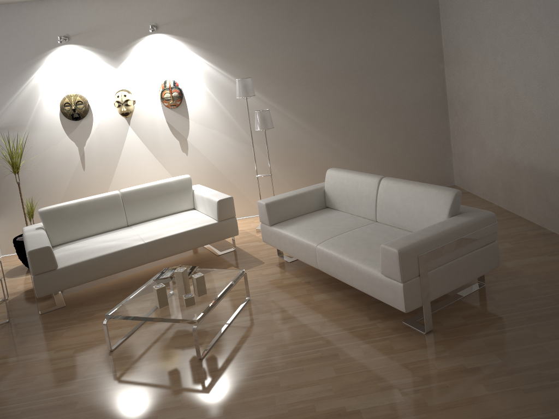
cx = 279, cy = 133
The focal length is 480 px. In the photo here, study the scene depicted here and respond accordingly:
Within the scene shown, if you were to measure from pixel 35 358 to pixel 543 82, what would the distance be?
14.4 feet

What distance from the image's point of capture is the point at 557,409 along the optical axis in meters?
2.18

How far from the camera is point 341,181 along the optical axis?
4.23m

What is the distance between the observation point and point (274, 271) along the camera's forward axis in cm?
411

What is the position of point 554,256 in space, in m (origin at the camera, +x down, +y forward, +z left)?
(0.96, 3.69, -2.13)

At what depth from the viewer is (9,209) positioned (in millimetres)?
5480

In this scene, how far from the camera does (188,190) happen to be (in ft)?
16.3

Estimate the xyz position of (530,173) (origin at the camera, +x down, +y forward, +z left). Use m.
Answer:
(0.37, 4.37, -2.29)

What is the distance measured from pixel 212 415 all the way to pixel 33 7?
464 cm

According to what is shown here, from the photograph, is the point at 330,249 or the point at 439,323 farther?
the point at 330,249

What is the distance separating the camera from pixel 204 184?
223 inches

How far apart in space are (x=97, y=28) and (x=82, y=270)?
2756 mm

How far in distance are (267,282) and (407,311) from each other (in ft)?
4.58

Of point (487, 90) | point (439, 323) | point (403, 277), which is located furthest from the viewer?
point (487, 90)

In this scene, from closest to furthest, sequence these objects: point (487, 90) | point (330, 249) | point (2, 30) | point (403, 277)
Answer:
point (403, 277) → point (330, 249) → point (487, 90) → point (2, 30)

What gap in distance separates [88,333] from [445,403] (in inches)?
97.8

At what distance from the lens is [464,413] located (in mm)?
2234

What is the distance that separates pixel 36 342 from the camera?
3.42 metres

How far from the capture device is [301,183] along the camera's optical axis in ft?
19.0

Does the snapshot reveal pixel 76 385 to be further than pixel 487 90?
No

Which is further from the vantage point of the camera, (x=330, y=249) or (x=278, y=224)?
(x=278, y=224)

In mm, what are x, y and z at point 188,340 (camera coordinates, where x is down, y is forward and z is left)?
(1383, 3191, 610)

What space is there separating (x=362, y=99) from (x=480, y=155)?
1458 mm
